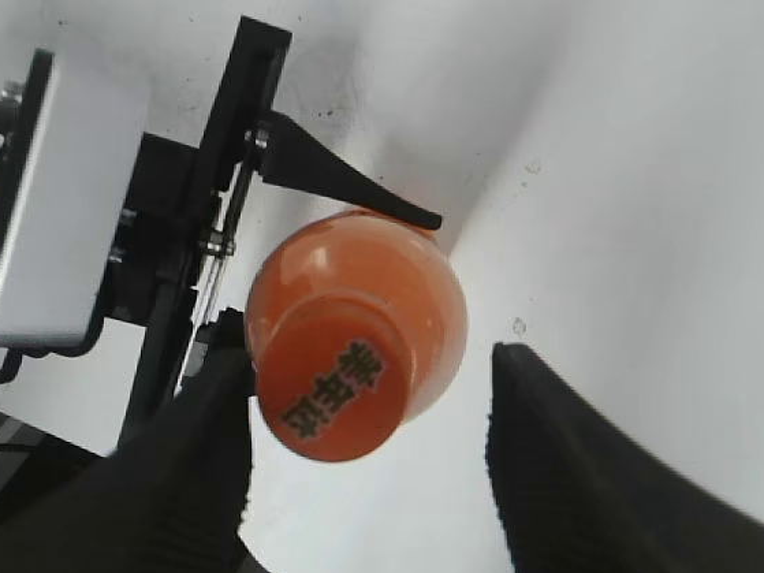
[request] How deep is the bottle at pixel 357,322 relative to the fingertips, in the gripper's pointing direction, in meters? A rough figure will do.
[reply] 0.01 meters
